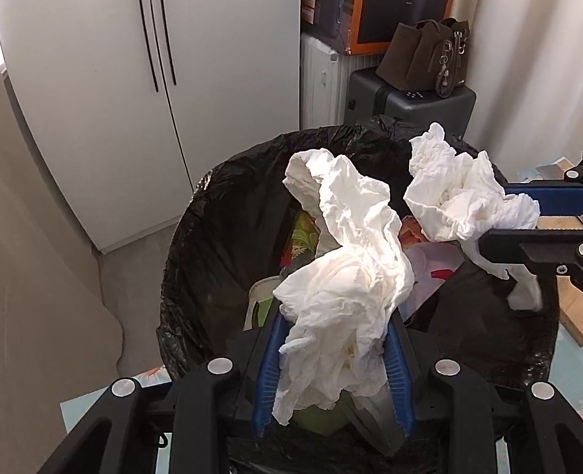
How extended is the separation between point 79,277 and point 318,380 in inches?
44.73

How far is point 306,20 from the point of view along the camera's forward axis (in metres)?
0.986

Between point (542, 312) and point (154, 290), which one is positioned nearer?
point (542, 312)

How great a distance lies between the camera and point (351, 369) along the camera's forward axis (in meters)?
0.112

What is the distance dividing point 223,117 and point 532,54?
107.2 centimetres

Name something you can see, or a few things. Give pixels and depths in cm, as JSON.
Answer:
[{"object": "white wardrobe", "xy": [131, 54], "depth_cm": 79.9}, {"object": "crumpled white tissue", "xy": [349, 287], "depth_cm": 10.1}, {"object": "brown handbag", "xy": [426, 57], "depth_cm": 75.9}, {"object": "black-lined trash bin", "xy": [206, 261], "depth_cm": 21.8}, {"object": "wooden cutting board", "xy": [580, 322], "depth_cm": 28.7}, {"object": "dark suitcase", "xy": [407, 104], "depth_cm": 82.5}]

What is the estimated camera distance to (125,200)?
117.2cm

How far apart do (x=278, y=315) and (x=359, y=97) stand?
3.344 ft

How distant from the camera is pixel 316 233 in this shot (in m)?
0.276

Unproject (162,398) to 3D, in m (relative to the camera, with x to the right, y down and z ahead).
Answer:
(-0.036, 0.044, 0.077)

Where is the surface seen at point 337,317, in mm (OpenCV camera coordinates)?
(14, 25, 99)

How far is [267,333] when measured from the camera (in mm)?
97

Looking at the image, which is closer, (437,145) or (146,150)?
(437,145)

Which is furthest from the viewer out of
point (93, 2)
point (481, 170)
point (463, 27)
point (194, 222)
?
point (463, 27)

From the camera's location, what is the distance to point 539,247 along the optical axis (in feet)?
0.345

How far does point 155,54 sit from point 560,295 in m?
1.140

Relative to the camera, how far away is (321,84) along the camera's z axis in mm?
1083

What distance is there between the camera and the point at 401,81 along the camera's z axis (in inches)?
33.22
